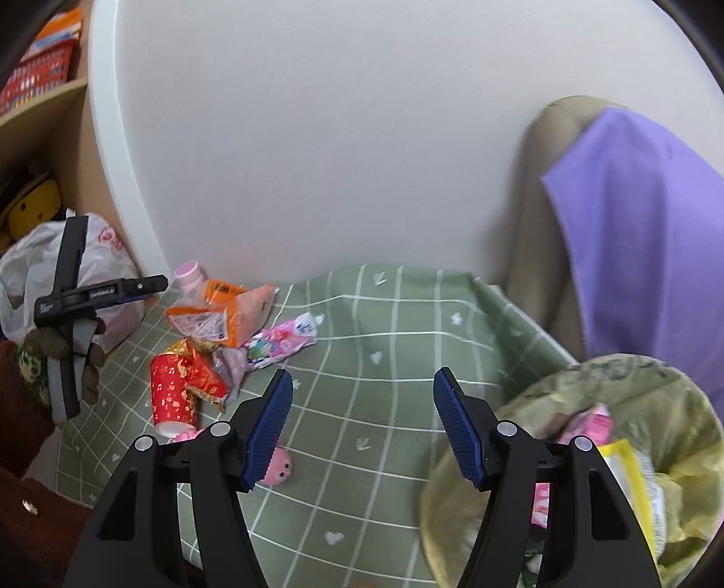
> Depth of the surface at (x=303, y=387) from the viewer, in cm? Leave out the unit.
29.7
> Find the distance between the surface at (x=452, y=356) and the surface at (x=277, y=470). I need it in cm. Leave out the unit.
19.4
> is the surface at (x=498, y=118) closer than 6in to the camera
no
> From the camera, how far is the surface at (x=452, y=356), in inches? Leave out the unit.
10.2
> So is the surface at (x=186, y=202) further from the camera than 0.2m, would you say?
yes
